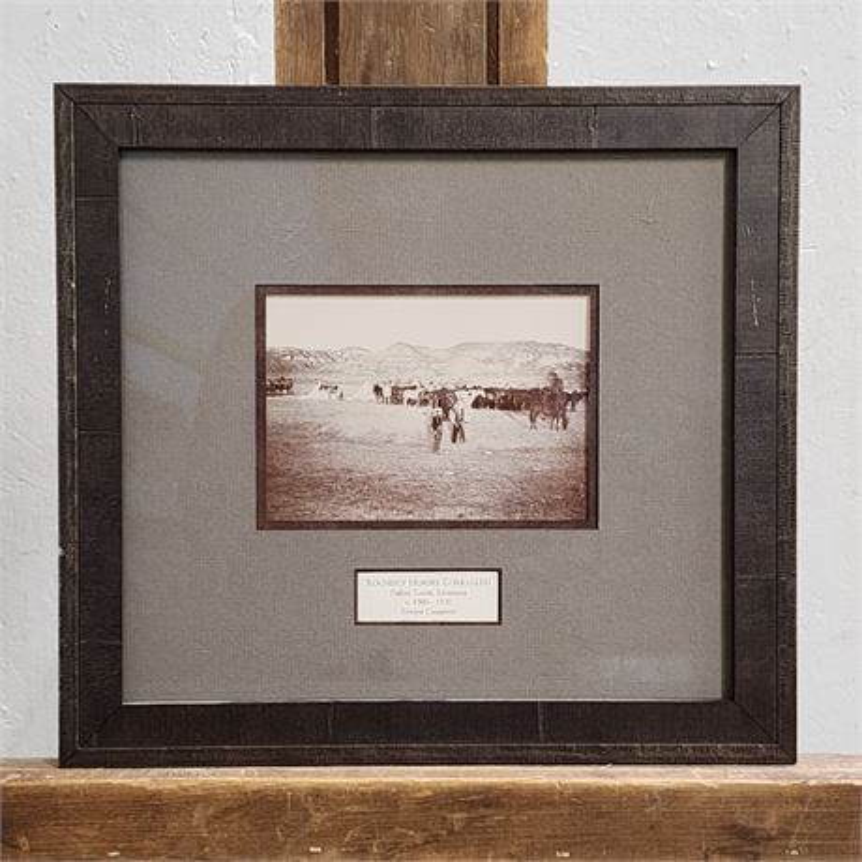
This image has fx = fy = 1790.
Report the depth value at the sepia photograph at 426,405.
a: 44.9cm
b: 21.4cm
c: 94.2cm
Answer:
c
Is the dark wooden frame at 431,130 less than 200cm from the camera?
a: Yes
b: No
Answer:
a
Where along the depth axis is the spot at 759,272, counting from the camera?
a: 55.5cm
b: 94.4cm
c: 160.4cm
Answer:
b
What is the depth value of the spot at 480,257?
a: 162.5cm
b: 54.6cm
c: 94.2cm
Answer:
c
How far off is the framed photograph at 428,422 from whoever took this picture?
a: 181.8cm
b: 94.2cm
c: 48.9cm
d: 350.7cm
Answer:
b
